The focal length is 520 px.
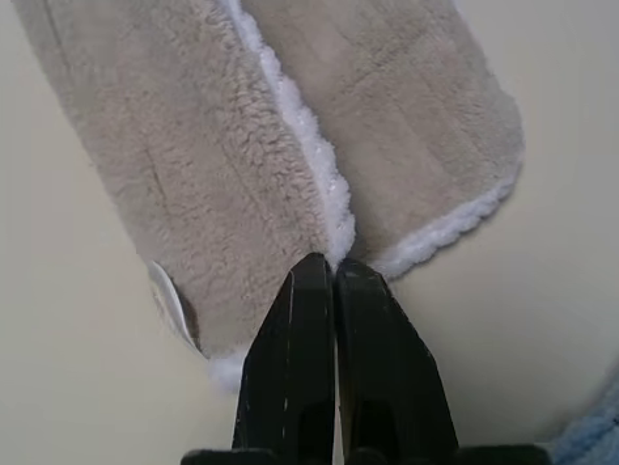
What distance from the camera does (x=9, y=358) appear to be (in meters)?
0.168

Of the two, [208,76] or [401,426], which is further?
[208,76]

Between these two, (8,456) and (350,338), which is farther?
(8,456)

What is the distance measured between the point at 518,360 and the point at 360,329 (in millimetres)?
119

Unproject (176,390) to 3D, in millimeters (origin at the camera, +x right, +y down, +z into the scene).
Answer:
(-46, 54, 173)

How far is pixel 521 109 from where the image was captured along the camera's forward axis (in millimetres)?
213

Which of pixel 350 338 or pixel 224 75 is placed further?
pixel 224 75

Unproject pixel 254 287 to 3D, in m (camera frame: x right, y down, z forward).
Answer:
(-0.017, 0.017, 0.154)

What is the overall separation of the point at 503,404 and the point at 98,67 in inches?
7.28

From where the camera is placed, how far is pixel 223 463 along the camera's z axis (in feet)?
0.208

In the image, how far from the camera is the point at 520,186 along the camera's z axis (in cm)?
20.6

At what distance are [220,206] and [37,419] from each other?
3.73 inches

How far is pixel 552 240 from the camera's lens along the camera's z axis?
20.3 centimetres

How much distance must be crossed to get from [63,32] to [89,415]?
13.4cm

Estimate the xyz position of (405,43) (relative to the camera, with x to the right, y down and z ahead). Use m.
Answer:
(0.038, -0.074, 0.205)

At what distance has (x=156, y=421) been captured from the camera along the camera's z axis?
170mm

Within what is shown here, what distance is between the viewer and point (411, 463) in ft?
0.217

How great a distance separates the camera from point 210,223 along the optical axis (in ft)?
0.525

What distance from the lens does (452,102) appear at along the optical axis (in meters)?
0.203

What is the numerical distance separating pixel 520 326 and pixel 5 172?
0.197 metres

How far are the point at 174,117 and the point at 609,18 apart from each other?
19.1 centimetres
